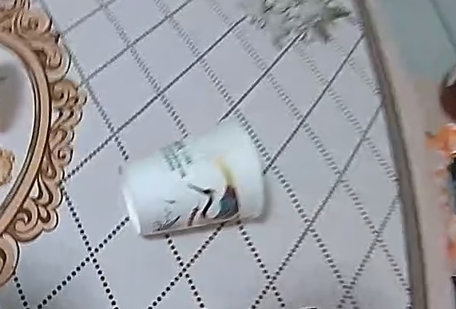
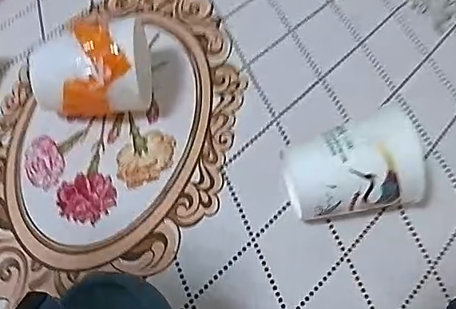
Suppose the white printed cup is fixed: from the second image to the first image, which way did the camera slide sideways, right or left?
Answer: right
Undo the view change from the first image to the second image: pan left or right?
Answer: right
